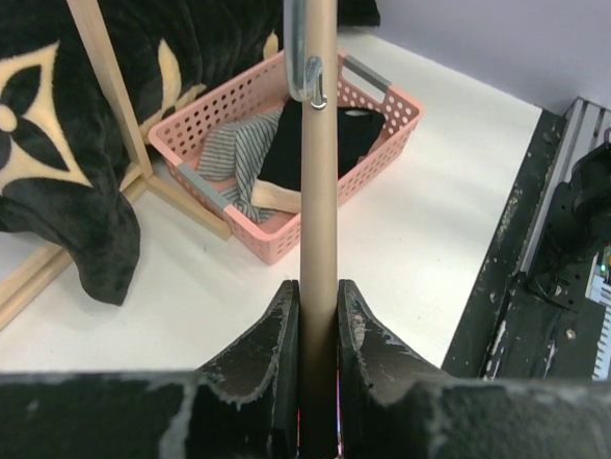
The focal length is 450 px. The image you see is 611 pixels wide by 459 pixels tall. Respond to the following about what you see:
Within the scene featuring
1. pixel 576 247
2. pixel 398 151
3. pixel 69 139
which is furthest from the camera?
pixel 398 151

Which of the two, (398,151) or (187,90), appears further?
(398,151)

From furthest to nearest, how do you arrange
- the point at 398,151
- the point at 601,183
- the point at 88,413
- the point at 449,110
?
the point at 449,110 → the point at 398,151 → the point at 601,183 → the point at 88,413

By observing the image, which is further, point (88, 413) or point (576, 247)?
point (576, 247)

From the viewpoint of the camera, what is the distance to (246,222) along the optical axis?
47.4cm

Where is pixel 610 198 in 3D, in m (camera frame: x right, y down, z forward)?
(0.326, -0.033, 0.462)

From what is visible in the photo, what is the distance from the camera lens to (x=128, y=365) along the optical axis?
471 mm

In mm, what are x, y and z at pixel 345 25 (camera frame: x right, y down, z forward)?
(68, -344, 754)

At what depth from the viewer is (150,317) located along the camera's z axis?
49.9 cm

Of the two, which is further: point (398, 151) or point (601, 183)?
point (398, 151)

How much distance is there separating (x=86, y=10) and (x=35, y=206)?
0.609 feet

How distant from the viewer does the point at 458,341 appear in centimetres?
51.1

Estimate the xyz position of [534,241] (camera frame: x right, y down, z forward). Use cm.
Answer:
(30.4, 1.6, 57.9)

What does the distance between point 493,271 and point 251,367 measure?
54.6 cm

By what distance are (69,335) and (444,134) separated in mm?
563

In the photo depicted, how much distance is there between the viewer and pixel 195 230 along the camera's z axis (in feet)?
1.838

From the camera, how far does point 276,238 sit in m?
0.479

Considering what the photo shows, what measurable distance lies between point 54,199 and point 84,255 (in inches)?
2.39

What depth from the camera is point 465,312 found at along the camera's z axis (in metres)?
0.531

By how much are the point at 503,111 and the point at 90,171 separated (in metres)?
0.611

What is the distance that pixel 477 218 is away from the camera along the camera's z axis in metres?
0.602

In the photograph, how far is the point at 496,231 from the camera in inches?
23.37

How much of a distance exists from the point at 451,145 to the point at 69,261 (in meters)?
0.536
